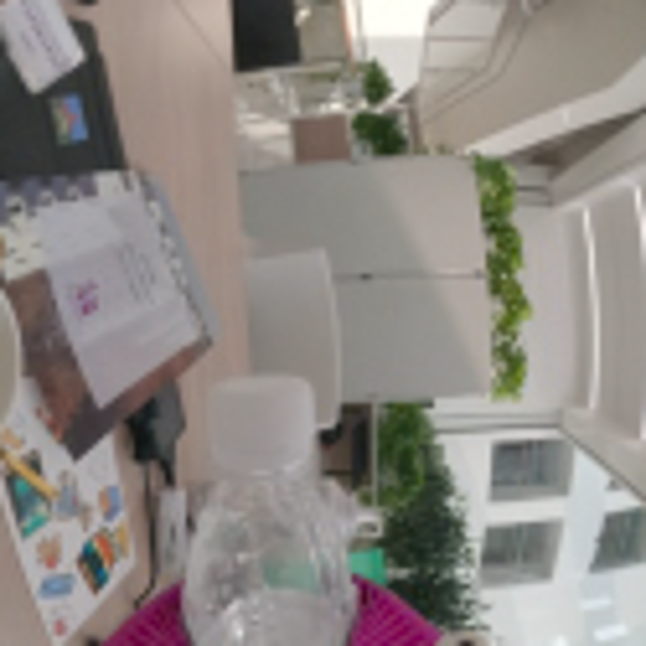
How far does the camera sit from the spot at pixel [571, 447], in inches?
roughly 250.6 in
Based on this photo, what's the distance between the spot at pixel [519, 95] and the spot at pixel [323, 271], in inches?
roughly 226.6 in
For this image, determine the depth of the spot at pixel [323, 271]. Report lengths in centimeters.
roughly 91.2 cm
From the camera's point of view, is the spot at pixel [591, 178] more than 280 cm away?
yes
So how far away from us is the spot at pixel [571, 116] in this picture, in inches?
roughly 198.5 in
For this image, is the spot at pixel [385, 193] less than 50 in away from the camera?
no
